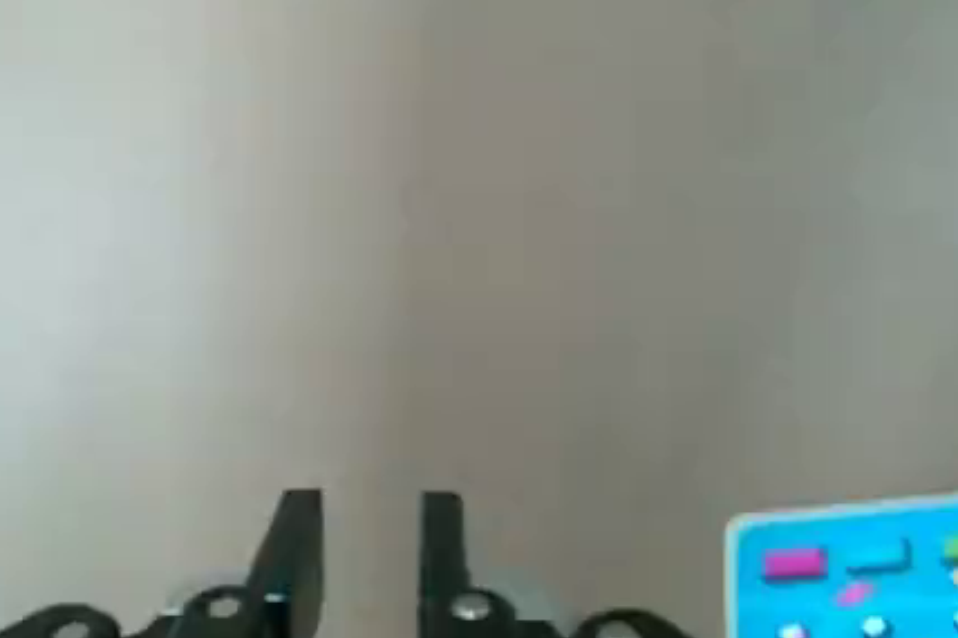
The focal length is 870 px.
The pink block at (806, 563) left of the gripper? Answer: No.
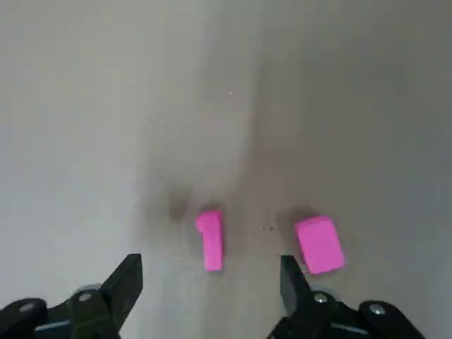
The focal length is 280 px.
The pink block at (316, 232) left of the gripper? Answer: No.
